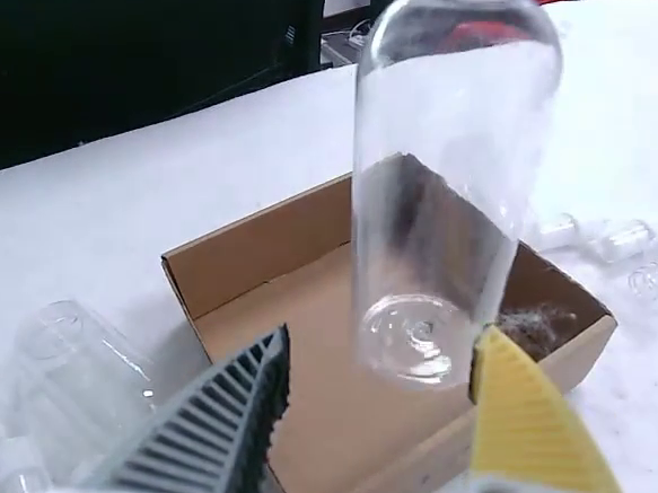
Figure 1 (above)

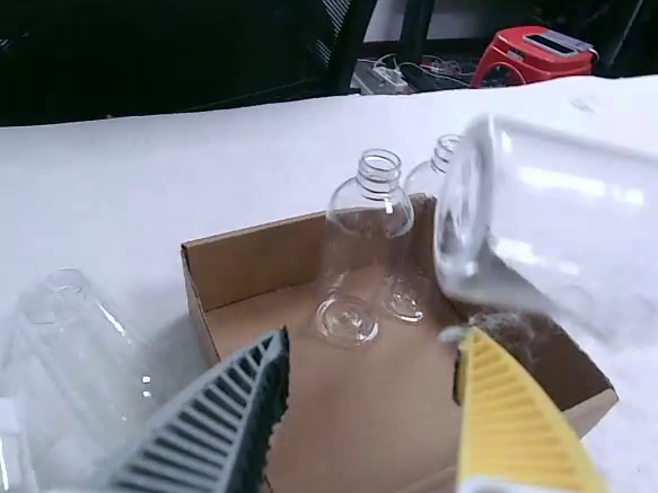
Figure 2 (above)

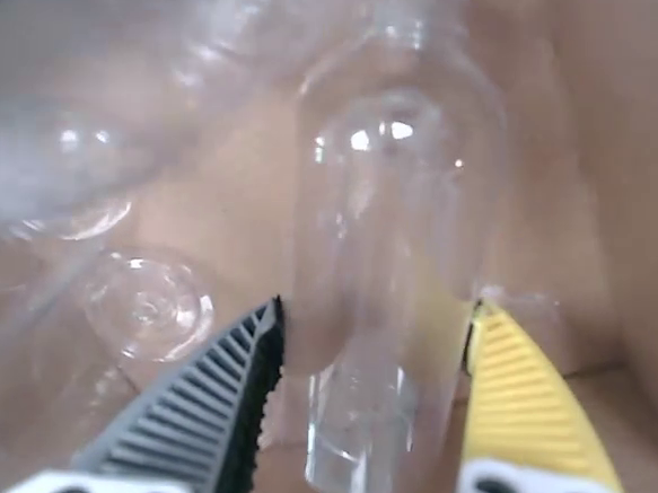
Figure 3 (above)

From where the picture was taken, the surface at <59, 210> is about 13.2 centimetres away.
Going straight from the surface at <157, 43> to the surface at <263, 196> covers 4.2 centimetres.
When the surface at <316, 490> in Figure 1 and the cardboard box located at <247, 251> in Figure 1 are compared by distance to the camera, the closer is the surface at <316, 490> in Figure 1.
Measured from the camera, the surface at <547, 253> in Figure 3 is 12.8 centimetres away.
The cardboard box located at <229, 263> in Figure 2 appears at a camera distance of 28.6 centimetres.
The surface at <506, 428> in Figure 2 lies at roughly 9.4 centimetres from the camera.
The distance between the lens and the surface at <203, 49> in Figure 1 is 58.1 centimetres.
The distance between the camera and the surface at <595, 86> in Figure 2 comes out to 60.1 centimetres.
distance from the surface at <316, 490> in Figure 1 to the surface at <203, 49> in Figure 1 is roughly 50.4 centimetres
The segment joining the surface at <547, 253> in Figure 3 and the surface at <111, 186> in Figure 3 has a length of 11.1 centimetres.
